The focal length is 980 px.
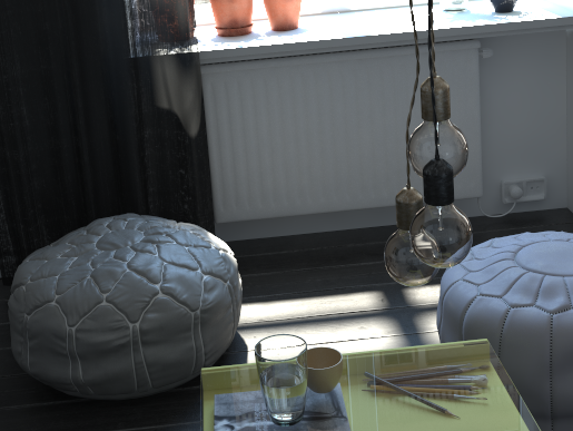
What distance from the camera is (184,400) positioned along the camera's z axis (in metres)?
2.73

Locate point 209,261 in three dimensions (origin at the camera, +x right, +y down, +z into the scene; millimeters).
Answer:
(-218, 127, 2807)

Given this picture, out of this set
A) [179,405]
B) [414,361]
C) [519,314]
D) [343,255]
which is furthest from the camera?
[414,361]

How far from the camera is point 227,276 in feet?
9.23

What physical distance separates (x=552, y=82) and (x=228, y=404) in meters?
8.60

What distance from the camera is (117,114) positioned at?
325 cm

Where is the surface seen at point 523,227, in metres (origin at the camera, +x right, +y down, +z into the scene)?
(0.87, 0.04, 3.66)

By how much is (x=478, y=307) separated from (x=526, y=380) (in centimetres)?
19

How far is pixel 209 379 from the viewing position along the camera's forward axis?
11.8m

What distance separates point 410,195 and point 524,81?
2499 millimetres

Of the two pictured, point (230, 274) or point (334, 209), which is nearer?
point (230, 274)

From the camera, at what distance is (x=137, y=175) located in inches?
131

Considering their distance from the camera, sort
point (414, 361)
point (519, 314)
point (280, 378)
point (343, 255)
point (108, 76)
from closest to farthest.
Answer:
1. point (280, 378)
2. point (519, 314)
3. point (108, 76)
4. point (343, 255)
5. point (414, 361)

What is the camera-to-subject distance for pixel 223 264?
2.83 m

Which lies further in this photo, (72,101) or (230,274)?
(72,101)

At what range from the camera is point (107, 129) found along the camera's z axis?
3.31 meters

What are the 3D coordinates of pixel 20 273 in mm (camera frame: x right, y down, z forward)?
(-757, 163, 2809)

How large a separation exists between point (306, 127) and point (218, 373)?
855cm

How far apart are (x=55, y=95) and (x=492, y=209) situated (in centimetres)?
170

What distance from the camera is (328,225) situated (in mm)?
3750

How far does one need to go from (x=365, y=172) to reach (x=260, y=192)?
0.39 m

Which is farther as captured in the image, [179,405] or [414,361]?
[414,361]

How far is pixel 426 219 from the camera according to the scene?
3.79ft
